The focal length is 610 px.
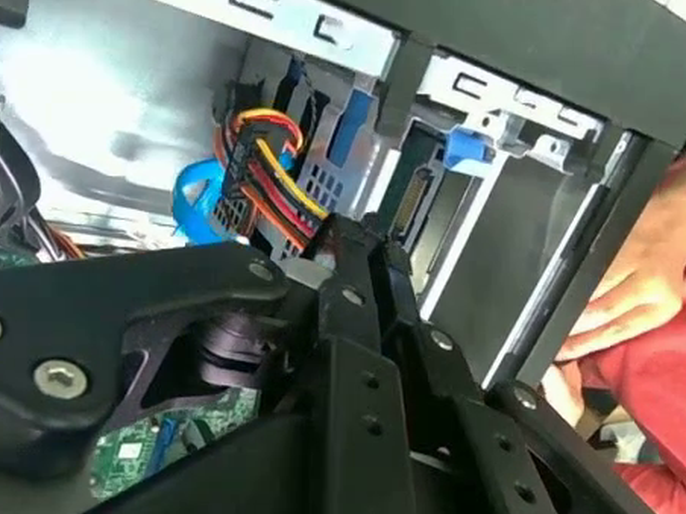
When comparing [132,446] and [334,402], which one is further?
[132,446]

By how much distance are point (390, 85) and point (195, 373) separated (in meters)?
0.095

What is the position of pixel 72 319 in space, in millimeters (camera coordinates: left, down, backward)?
(36, 8, -77)

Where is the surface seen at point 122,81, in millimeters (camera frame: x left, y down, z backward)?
(106, -84, -289)

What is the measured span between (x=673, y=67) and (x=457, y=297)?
13.4 cm

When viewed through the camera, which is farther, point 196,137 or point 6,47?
point 196,137

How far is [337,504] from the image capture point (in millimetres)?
65

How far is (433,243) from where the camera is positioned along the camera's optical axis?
8.70 inches

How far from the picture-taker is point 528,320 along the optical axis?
0.246 meters

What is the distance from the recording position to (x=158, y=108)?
30.3 centimetres

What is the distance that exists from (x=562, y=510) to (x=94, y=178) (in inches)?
10.77

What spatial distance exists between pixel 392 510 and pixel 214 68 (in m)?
0.278

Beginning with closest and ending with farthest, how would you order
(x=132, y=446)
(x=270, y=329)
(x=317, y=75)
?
(x=270, y=329)
(x=317, y=75)
(x=132, y=446)

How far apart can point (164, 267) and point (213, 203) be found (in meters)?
0.169

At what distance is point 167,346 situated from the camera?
99mm

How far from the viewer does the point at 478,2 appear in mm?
160

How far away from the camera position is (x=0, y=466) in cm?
6.4

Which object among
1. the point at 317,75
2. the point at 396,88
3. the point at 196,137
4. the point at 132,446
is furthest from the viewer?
the point at 132,446

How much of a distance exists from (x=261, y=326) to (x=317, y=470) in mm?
45

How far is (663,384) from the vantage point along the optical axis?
747mm

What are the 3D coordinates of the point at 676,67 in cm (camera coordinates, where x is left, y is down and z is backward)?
(-11.1, -6.3, -20.7)

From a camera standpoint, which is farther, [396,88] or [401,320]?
[396,88]

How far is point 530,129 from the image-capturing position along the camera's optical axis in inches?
8.49
